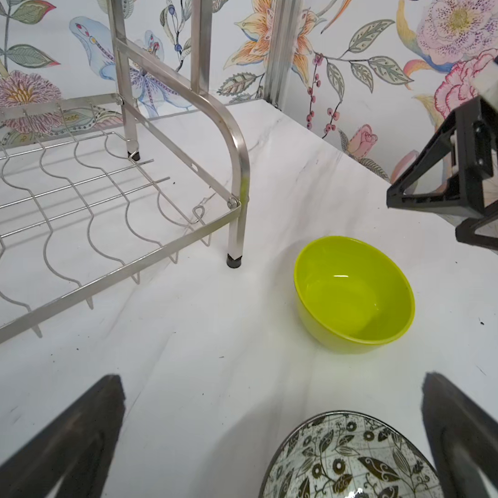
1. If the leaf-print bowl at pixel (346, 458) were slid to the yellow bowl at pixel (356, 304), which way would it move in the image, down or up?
Up.
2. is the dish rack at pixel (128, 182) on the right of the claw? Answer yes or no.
No.
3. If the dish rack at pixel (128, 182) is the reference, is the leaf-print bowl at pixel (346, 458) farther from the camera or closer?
Closer.
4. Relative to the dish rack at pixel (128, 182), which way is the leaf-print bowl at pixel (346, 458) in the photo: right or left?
Right.
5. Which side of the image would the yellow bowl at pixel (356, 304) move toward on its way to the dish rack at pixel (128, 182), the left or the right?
Left.
